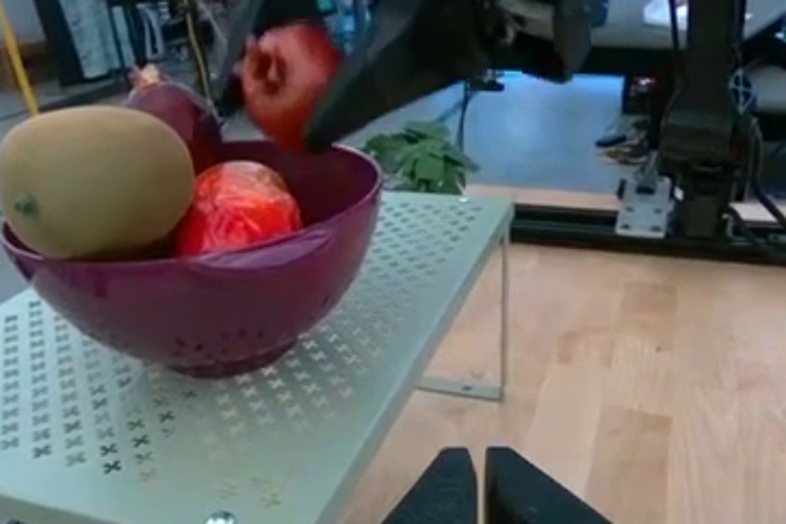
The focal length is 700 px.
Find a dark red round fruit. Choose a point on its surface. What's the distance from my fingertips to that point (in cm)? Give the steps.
Where the fingertips would meet: at (471, 472), depth ≈ 11.0 cm
Dark red round fruit: at (286, 79), depth ≈ 24.6 cm
Ahead = object depth - fingertip depth = 24.6 - 11.0 = 13.6 cm
Right of the fingertips ≈ -5.2 cm
Down from the fingertips ≈ -11.4 cm
Straight-line distance = √(ahead² + right² + down²) = √(13.6² + (-5.2)² + (-11.4)²) = 18.5 cm
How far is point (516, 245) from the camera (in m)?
0.780
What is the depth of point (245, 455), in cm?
24.7
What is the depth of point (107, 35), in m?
5.085
